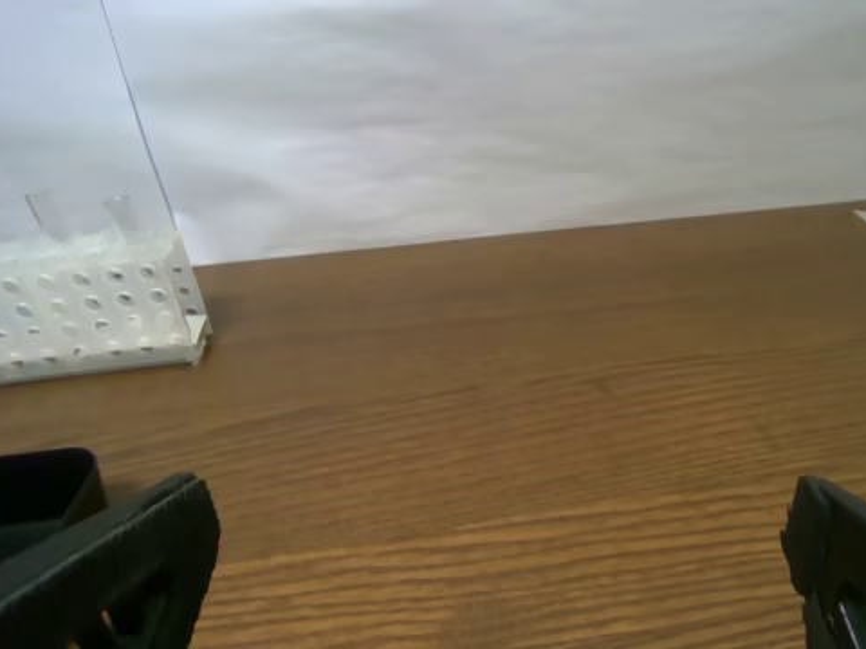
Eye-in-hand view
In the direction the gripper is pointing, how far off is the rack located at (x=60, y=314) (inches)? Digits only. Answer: 10.4
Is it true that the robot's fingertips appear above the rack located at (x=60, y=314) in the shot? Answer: no
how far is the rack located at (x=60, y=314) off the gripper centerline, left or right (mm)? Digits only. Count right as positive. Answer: -332
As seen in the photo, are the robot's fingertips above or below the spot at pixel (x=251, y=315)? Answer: below
